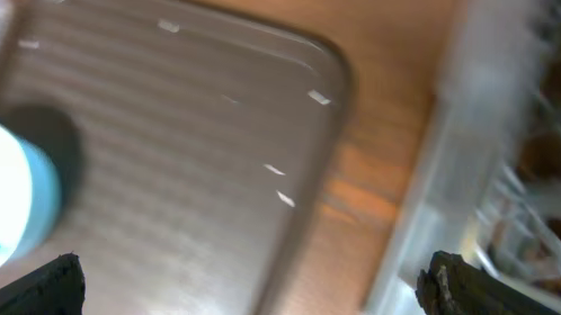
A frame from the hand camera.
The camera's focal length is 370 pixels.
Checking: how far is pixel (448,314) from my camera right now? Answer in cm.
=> about 9.3 cm
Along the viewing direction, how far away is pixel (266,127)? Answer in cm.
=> about 26.9 cm
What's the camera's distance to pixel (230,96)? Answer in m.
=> about 0.275 m
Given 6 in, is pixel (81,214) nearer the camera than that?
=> nope
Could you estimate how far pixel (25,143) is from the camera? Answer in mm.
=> about 291 mm
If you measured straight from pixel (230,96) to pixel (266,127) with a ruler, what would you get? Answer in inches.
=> about 1.5 in
